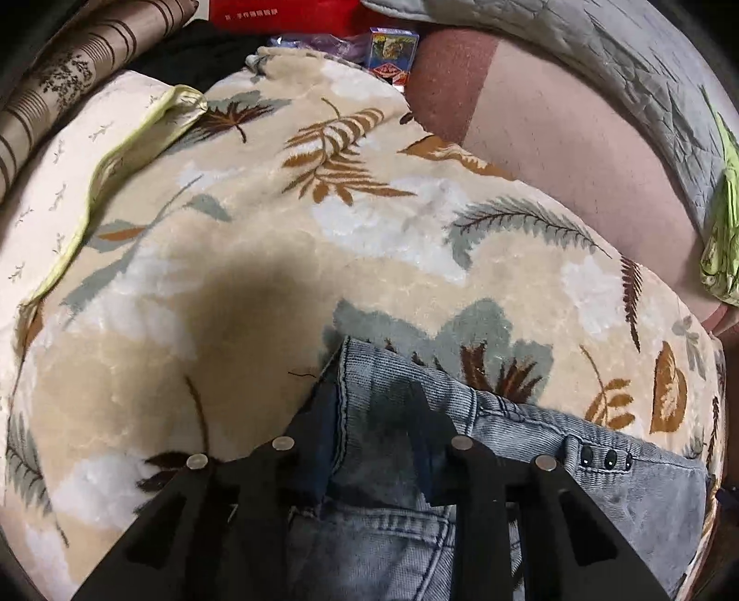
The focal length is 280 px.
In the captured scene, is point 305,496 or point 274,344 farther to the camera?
point 274,344

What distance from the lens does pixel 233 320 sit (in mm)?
132

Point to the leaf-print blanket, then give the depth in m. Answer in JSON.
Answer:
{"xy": [287, 258], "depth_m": 0.159}

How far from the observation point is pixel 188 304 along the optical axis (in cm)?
11.4

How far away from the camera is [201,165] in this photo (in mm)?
190

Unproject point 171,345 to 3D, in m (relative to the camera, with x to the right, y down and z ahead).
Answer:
(-0.088, 0.012, 0.104)

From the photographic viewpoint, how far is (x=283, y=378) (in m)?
0.132

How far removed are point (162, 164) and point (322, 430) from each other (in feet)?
0.904

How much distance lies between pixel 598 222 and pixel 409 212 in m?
0.309

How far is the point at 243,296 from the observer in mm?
138

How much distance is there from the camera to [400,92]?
0.265 m

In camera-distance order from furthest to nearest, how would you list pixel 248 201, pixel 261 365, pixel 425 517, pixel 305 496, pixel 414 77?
1. pixel 414 77
2. pixel 248 201
3. pixel 261 365
4. pixel 425 517
5. pixel 305 496

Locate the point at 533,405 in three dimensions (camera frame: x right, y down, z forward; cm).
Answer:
(10.1, 5.3, 14.7)

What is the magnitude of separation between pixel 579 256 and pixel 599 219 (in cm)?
14.5

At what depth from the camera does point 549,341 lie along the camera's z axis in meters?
0.169

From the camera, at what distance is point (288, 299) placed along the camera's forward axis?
0.490 feet

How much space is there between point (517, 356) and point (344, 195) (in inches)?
6.46

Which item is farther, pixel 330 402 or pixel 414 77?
pixel 414 77

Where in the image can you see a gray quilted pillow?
[600, 60]
